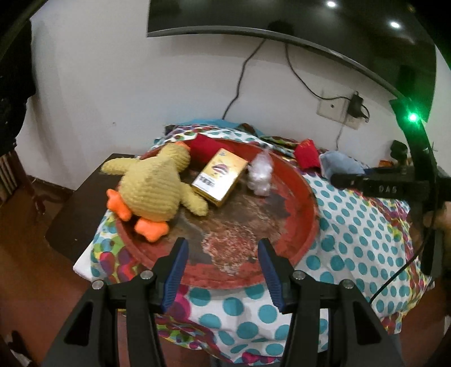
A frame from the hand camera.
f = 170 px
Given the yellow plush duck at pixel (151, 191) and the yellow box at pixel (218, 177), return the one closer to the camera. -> the yellow plush duck
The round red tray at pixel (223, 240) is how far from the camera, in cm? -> 23.4 cm
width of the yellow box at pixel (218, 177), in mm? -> 56 mm
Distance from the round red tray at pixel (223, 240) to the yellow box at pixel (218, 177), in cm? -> 9.5 cm
